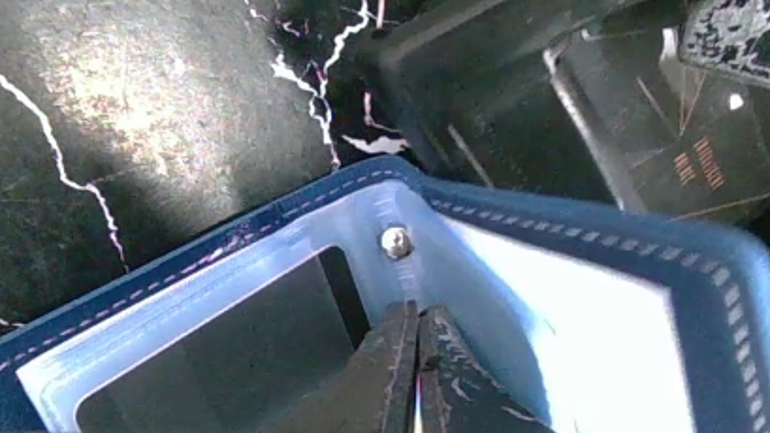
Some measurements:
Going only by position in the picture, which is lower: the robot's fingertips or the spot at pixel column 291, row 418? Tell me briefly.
In the picture, the spot at pixel column 291, row 418 appears lower than the robot's fingertips.

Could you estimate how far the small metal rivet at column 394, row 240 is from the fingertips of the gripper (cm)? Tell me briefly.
Looks like 2.2 cm.

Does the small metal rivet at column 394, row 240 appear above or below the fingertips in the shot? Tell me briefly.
In the shot, the small metal rivet at column 394, row 240 is above the fingertips.

